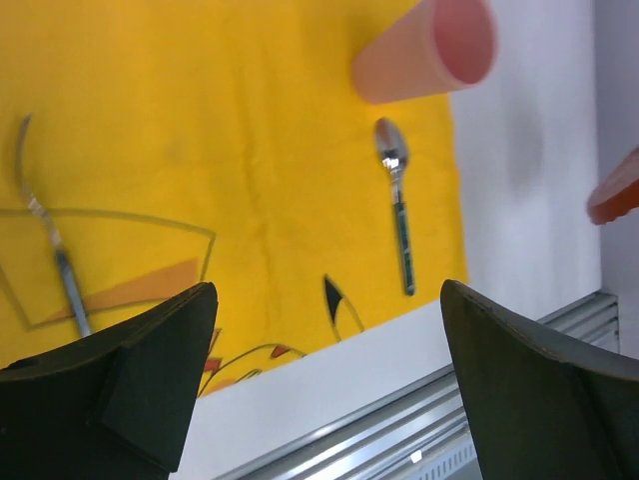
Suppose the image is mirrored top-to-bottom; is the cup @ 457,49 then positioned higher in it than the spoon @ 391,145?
No
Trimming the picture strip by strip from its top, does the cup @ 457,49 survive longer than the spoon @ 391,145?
No
